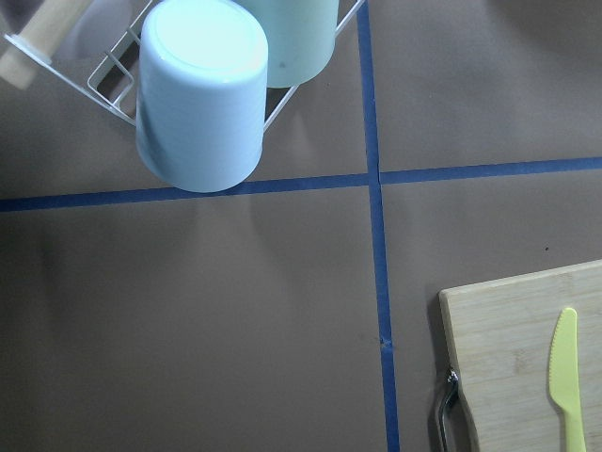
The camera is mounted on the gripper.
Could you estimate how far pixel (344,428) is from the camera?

Roughly 35.2 cm from the viewpoint.

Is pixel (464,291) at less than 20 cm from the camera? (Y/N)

N

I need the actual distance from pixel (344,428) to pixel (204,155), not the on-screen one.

Around 25.0 cm, point to point.

